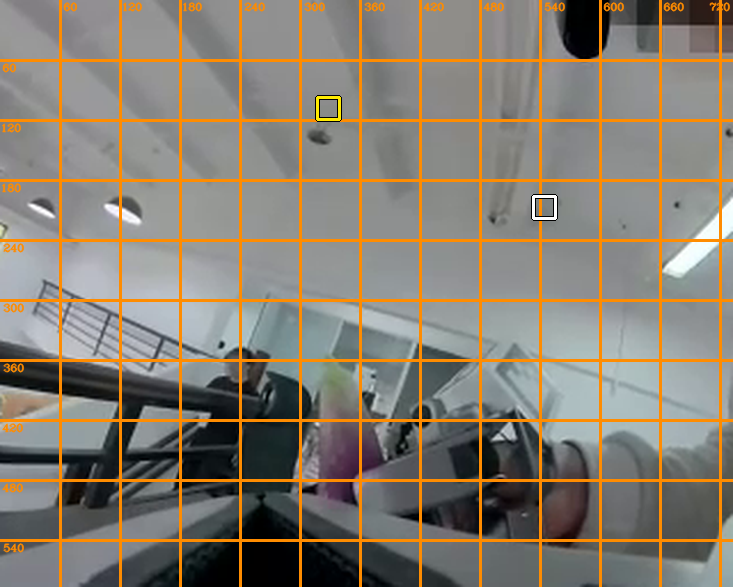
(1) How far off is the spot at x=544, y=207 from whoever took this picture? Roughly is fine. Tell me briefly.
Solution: Somewhere near 3.2 m.
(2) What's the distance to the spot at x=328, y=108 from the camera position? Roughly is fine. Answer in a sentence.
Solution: That's 3.0 m.
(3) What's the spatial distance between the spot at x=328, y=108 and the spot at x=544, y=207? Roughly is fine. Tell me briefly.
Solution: Approximately 2.1 m.
